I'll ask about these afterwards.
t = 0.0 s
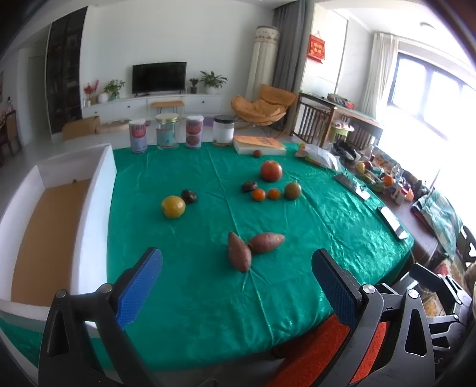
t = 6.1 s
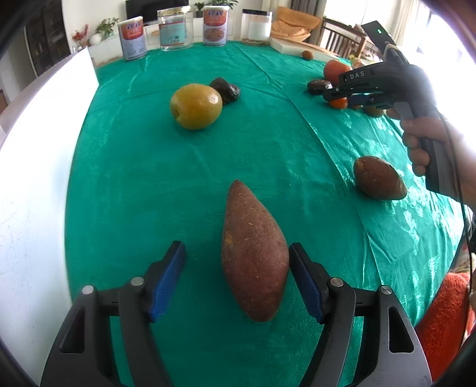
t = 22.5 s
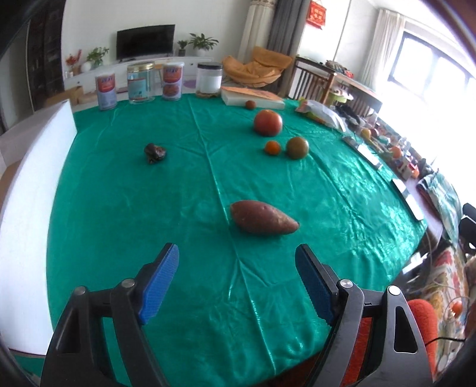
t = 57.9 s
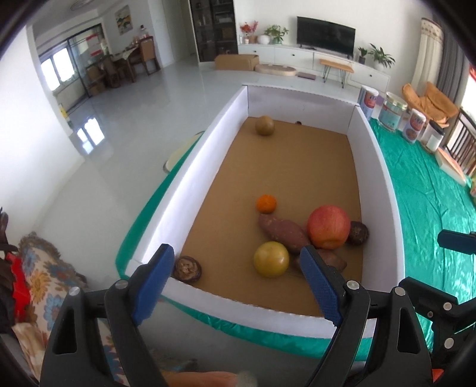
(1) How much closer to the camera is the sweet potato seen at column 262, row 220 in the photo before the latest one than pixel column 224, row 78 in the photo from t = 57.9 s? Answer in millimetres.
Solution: 1937 mm.
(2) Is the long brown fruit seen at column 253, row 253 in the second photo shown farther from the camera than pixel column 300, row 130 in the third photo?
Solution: No.
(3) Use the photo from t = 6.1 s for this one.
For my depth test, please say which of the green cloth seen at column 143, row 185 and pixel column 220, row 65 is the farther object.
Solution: Pixel column 220, row 65.
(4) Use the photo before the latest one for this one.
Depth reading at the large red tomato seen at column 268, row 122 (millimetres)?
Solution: 376 mm.
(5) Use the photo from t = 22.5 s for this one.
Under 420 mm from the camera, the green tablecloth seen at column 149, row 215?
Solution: Yes.
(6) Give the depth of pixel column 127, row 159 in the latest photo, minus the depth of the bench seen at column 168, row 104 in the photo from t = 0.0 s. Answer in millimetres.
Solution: -984 mm.
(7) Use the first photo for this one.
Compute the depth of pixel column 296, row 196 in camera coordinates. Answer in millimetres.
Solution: 486 mm.
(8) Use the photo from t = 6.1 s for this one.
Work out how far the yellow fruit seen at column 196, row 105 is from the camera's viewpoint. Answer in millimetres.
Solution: 150 mm.
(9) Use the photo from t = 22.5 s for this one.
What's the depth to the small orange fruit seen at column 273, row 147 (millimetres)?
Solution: 346 mm.
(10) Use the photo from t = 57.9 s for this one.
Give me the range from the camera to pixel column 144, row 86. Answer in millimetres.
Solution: 2466 mm.
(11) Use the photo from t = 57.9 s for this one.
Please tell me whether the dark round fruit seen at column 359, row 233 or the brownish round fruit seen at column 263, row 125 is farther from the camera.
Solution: The brownish round fruit.
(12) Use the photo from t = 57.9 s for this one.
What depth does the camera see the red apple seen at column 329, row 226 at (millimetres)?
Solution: 213 mm.
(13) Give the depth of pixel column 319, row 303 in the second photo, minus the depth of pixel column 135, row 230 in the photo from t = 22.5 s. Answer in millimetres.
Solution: -140 mm.
